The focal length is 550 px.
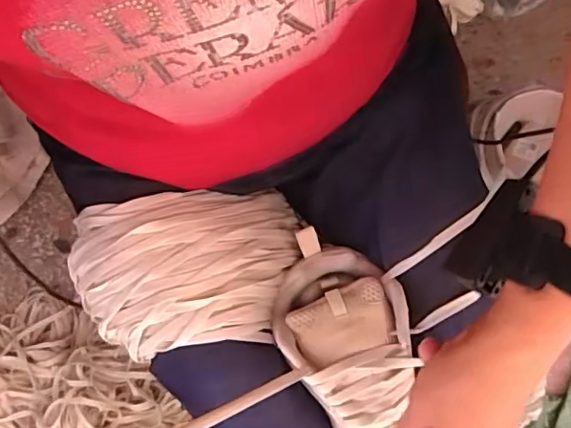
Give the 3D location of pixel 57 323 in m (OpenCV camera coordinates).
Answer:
(-0.351, 0.168, 0.850)

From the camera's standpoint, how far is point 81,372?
78.3 centimetres

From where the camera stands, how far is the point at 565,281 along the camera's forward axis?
266 mm

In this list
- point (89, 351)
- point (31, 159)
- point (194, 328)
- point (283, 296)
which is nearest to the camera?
point (194, 328)

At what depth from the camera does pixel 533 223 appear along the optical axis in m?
0.29

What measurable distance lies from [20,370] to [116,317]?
0.50 m

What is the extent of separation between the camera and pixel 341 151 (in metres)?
0.46

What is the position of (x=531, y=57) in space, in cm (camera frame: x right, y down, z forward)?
(42.8, -27.2, 96.1)

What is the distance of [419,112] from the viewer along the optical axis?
444mm

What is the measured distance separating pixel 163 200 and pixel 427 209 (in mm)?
208

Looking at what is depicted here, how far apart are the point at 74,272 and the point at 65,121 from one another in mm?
136

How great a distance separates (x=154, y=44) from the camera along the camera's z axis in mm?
222

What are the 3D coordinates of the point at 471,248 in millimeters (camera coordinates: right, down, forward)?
(112, 21, 334)

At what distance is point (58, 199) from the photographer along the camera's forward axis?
924 mm

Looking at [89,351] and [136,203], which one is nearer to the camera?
[136,203]

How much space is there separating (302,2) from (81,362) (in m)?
0.71

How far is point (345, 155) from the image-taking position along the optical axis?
46.3 centimetres

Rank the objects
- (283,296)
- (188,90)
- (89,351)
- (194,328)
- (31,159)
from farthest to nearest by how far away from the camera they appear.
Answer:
1. (31,159)
2. (89,351)
3. (283,296)
4. (194,328)
5. (188,90)

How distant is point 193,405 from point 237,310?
86 millimetres

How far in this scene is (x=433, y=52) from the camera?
0.49 m

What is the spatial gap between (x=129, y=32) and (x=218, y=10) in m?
0.04

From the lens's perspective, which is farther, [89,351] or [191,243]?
[89,351]

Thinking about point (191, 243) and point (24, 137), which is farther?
point (24, 137)
